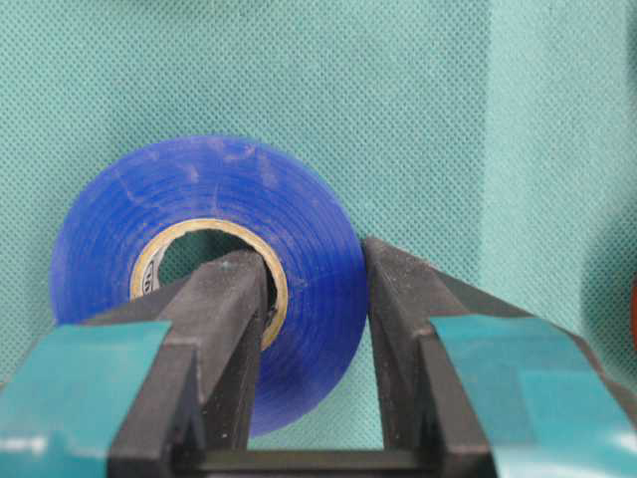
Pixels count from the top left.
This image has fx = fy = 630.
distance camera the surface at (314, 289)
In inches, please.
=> The surface at (314, 289) sits about 5.3 in away.
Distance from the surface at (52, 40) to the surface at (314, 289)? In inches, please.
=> Best guess: 3.3 in.
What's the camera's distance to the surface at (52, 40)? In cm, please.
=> It's roughly 14.7 cm from the lens.
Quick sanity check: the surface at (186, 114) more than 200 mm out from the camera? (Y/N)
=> N
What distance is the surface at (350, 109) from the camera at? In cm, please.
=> Looks like 15.3 cm.
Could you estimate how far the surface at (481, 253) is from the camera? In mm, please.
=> That's 161 mm.
